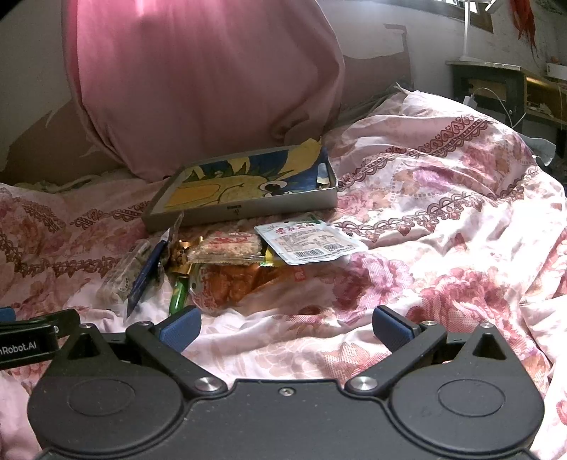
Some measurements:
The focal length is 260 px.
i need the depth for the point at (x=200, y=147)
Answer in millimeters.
796 mm
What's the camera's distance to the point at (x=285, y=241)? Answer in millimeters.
340 mm
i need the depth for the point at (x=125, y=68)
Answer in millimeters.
587 mm
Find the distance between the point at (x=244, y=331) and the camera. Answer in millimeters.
253 mm
